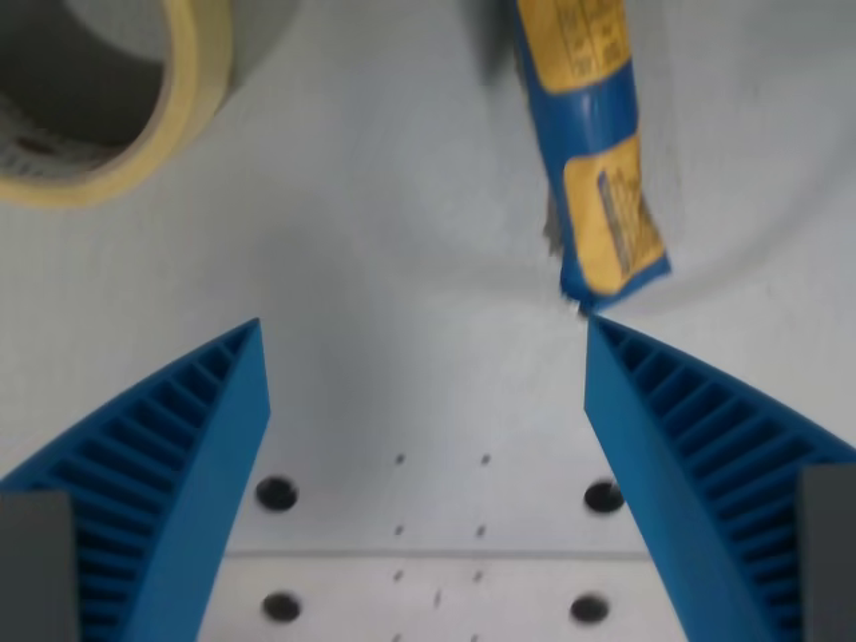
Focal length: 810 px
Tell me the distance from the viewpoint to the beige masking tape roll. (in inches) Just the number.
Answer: 9.9
